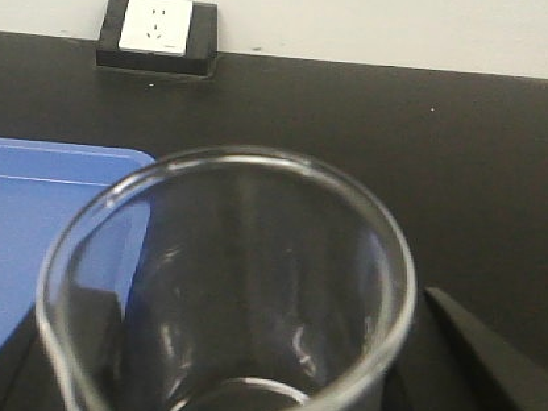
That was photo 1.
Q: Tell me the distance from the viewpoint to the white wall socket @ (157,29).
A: The white wall socket @ (157,29) sits about 32.9 inches away.
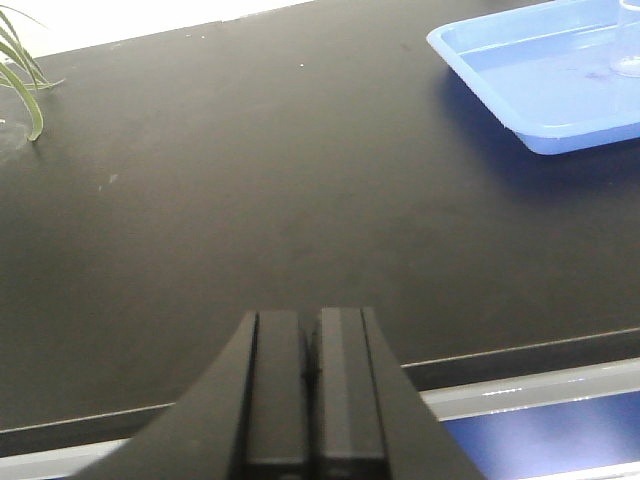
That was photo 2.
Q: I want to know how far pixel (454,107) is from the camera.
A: I'd estimate 17.3 inches.
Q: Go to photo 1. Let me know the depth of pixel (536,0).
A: The camera is 33.5 inches from pixel (536,0).
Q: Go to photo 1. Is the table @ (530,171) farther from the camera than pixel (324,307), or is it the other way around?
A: the table @ (530,171)
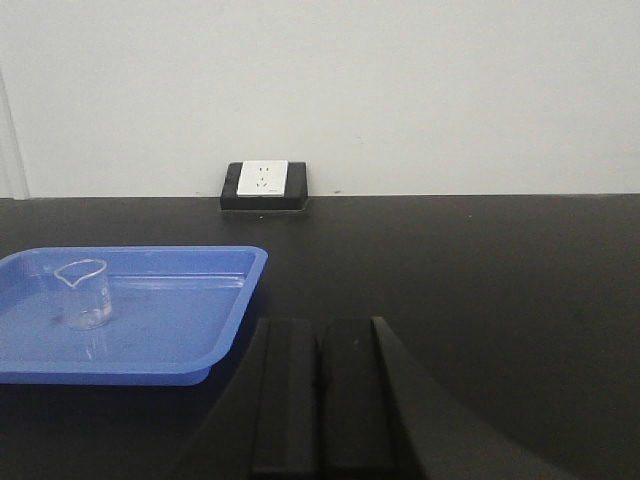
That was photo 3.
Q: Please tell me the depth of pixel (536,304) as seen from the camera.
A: Looks like 20.8 inches.
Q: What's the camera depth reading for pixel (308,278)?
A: I'd say 23.8 inches.
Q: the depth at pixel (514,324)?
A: It's about 19.4 inches away.
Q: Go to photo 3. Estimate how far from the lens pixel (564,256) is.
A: Estimated at 25.3 inches.
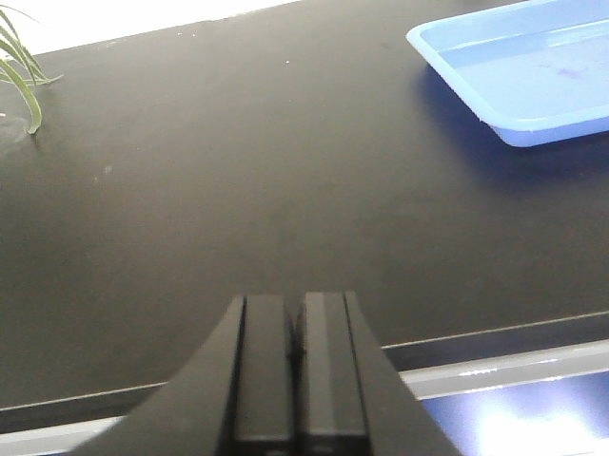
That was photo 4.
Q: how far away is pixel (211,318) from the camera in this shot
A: Close to 11.2 inches.
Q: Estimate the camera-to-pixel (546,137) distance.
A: Approximately 13.6 inches.
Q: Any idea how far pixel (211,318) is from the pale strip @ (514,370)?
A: Straight line: 6.7 inches.
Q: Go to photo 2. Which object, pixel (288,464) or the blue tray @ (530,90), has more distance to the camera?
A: Looks like the blue tray @ (530,90).
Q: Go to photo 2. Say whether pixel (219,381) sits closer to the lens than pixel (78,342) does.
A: Yes.
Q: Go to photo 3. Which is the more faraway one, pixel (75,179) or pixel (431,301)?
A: It would be pixel (75,179).
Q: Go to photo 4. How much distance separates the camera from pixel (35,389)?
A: It's about 10.6 inches away.
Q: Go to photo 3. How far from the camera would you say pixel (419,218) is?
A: Estimated at 31.5 inches.
